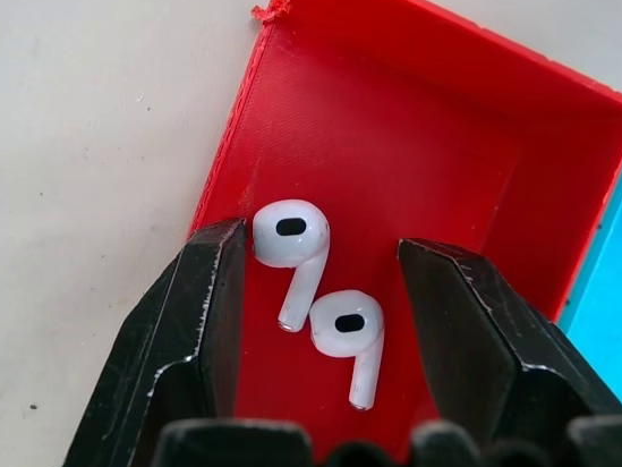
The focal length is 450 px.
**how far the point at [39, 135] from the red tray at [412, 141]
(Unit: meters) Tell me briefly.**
0.090 m

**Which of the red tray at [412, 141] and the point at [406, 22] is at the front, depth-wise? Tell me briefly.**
Closer: the point at [406, 22]

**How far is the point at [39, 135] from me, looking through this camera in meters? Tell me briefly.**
Estimated at 0.103 m.

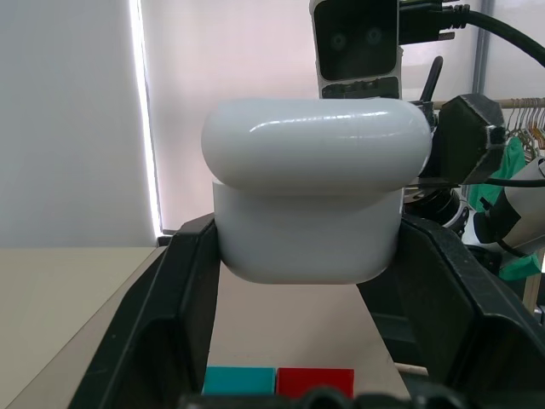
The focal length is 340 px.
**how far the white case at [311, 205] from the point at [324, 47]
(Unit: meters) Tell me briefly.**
0.114 m

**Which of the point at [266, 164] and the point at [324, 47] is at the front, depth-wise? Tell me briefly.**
Closer: the point at [266, 164]

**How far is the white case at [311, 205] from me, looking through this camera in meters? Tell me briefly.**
Estimated at 0.085 m.

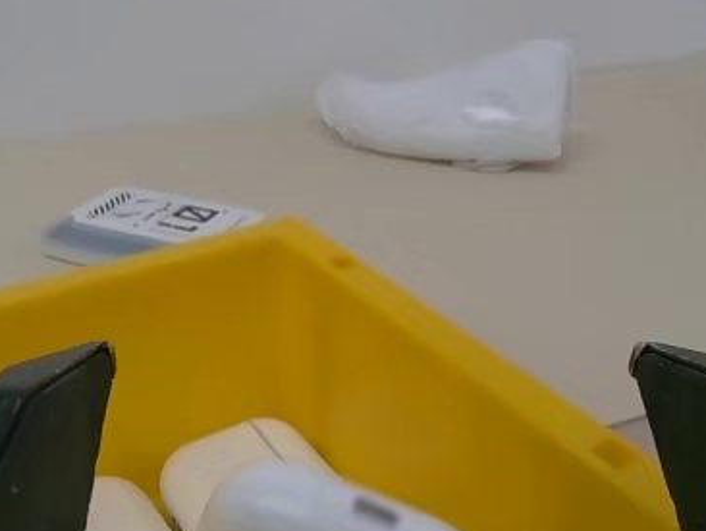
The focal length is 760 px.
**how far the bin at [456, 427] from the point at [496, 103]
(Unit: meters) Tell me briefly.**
0.357 m

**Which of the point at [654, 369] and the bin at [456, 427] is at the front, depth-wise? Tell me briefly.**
Closer: the point at [654, 369]

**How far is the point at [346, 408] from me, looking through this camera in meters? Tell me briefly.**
Estimated at 0.197 m.

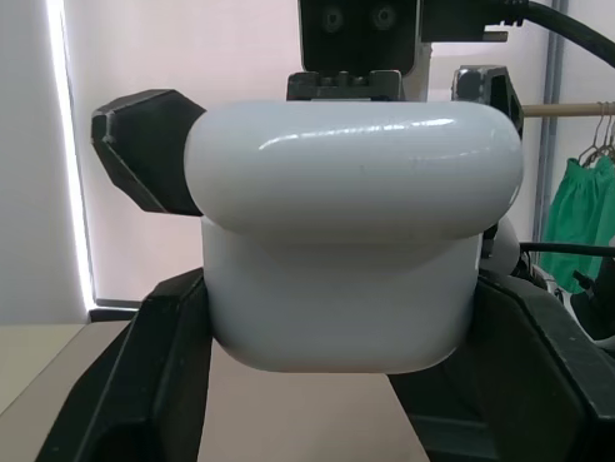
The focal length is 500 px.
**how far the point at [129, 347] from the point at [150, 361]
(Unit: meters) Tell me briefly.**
0.005 m

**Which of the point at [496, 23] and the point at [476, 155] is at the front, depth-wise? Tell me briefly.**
Closer: the point at [476, 155]

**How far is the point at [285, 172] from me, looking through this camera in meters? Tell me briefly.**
Estimated at 0.071 m.

